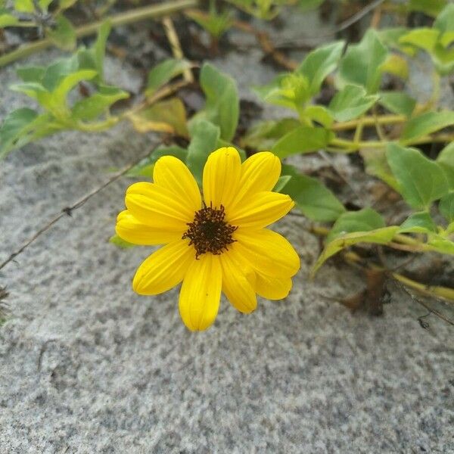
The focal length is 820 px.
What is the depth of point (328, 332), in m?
0.322
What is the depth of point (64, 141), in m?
0.377
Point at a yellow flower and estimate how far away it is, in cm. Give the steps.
Pixel: (211, 233)
Endpoints: (126, 200), (297, 268)
Apparent span = sqrt((297 - 126)^2 + (268 - 200)^2) = 184 px
Actual span ≈ 6.4 cm
Depth = focal length * actual span / apparent span = 820 * 6.4 / 184 = 28.5 cm
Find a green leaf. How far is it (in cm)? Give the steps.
Pixel: (355, 240)
Endpoints: (311, 270), (398, 227)
Apparent span = sqrt((398 - 311)^2 + (270 - 227)^2) = 97 px
Actual span ≈ 3.6 cm
Depth = focal length * actual span / apparent span = 820 * 3.6 / 97 = 30.4 cm
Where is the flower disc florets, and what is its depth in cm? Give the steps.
Pixel: (209, 231)
Endpoints: (197, 258), (221, 205)
Apparent span = sqrt((221 - 197)^2 + (258 - 205)^2) = 58 px
Actual span ≈ 2.1 cm
Depth = focal length * actual span / apparent span = 820 * 2.1 / 58 = 29.7 cm
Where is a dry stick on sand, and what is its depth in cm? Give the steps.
Pixel: (176, 46)
Endpoints: (165, 17), (191, 82)
Apparent span = sqrt((191 - 165)^2 + (82 - 17)^2) = 70 px
Actual span ≈ 3.7 cm
Depth = focal length * actual span / apparent span = 820 * 3.7 / 70 = 43.3 cm
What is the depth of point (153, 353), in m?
0.315
